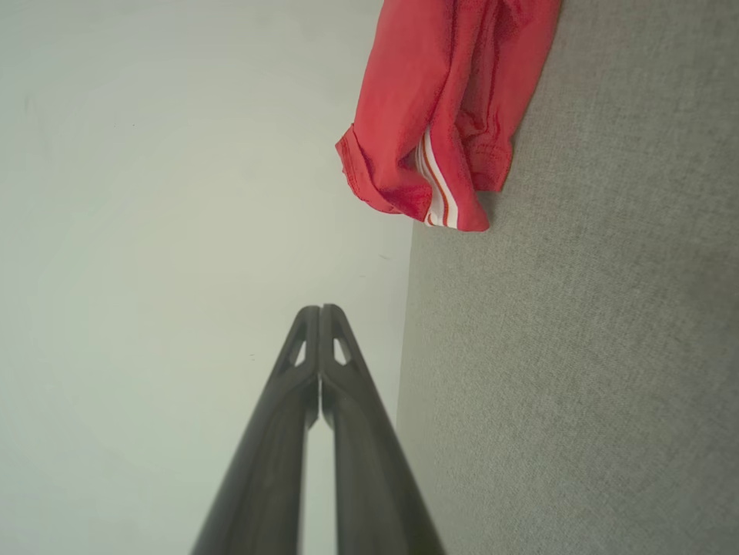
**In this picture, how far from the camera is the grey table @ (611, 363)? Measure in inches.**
6.5 inches.

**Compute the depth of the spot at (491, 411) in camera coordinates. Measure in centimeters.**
25.1 centimeters.

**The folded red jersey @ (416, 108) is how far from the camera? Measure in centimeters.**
23.7 centimeters.

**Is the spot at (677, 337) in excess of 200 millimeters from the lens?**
No.

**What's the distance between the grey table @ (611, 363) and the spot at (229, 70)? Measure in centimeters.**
57.8 centimeters.

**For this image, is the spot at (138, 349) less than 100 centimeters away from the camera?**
Yes.

